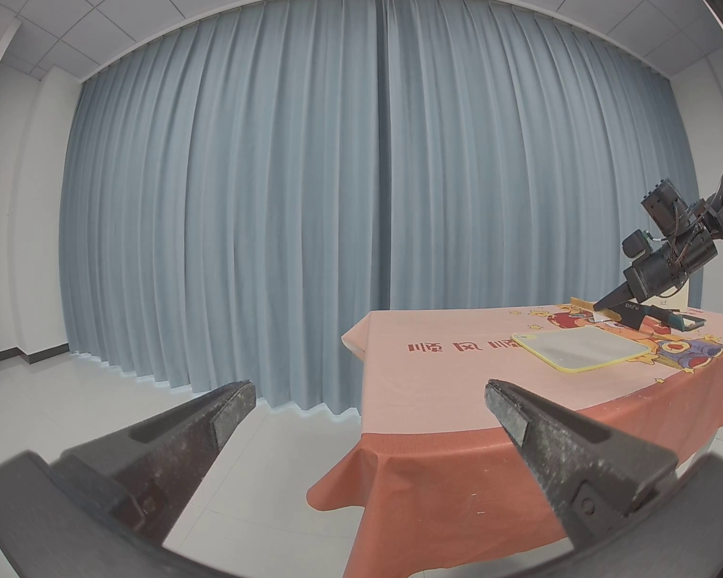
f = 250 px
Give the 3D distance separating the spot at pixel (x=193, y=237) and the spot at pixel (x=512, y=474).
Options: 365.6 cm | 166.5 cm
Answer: 166.5 cm
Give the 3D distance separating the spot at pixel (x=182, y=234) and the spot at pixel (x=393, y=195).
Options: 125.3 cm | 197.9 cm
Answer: 125.3 cm
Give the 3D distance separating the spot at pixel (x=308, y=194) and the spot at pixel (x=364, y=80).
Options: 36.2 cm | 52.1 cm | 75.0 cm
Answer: 75.0 cm
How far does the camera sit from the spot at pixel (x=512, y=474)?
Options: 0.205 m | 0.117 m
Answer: 0.205 m
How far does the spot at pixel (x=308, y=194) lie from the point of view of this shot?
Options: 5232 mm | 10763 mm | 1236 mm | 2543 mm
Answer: 1236 mm
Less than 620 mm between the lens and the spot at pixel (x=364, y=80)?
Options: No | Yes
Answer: No
